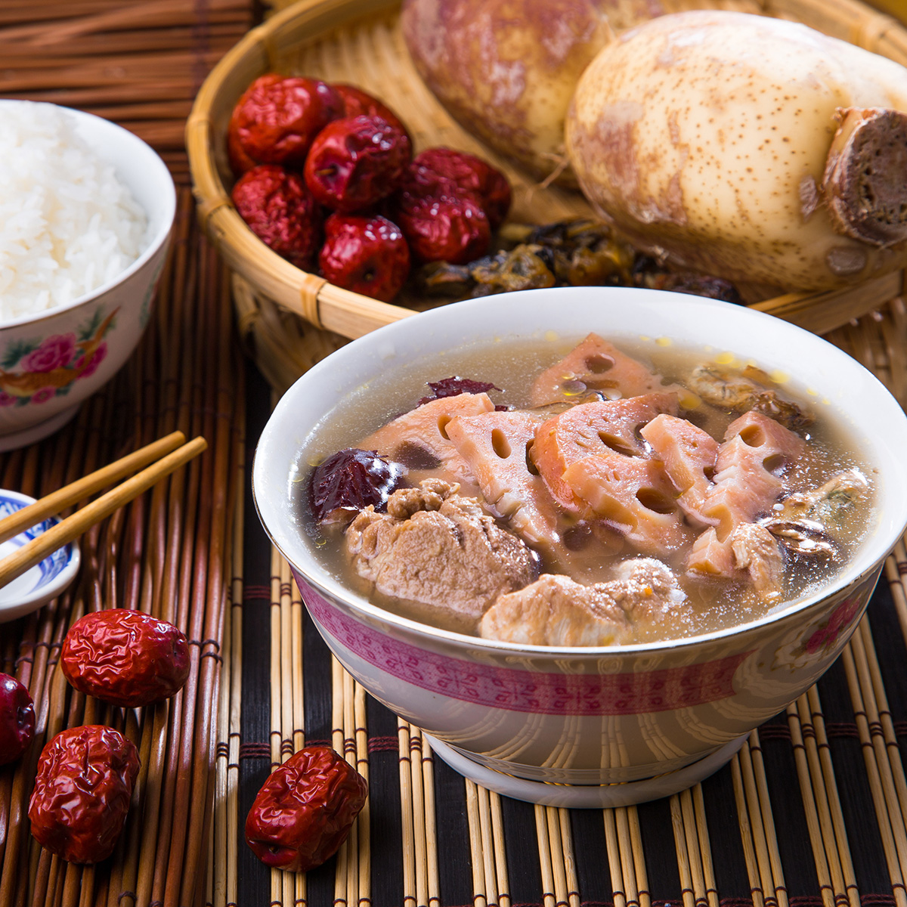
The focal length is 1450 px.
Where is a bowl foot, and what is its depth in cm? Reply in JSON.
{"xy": [586, 792], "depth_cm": 31.9}
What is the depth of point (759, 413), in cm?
33.0
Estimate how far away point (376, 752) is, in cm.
34.3
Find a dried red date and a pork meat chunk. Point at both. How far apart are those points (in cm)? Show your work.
Dried red date: at (82, 792), depth ≈ 30.1 cm
Pork meat chunk: at (591, 608), depth ≈ 27.9 cm
Offset in the image plane ≈ 11.1 cm
Depth offset = 30.1 - 27.9 = 2.2 cm
Straight-line distance = √(offset in the image plane² + depth offset²) = √(11.1² + 2.2²) = 11.3 cm
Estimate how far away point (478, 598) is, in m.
0.290
